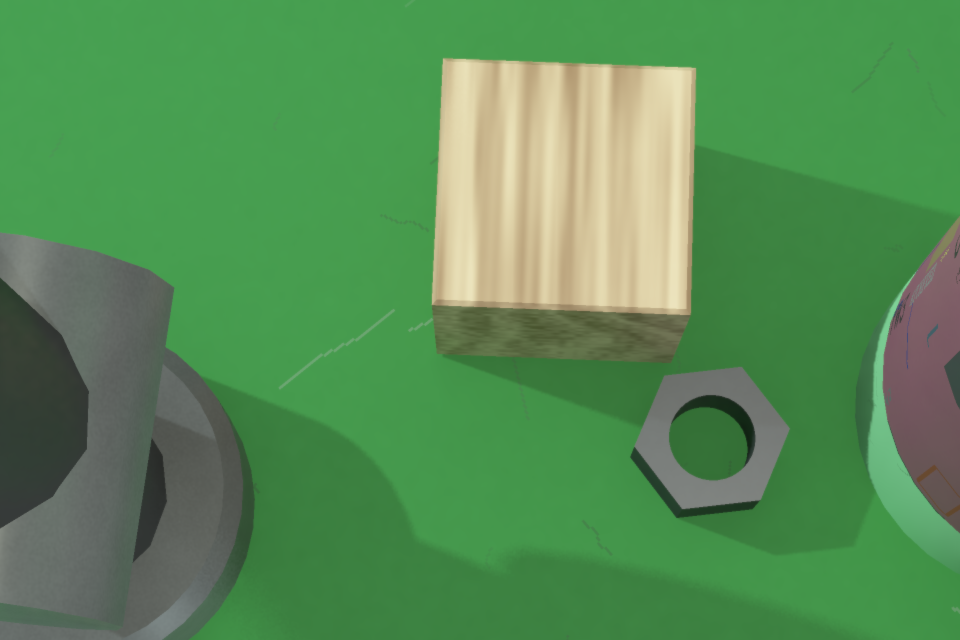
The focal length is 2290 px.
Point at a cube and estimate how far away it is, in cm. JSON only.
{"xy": [564, 210], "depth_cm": 51.0}
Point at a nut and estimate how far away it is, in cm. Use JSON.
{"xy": [730, 400], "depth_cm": 54.3}
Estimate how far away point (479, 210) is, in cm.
51.0
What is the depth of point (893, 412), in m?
0.509
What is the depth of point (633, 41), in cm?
57.8
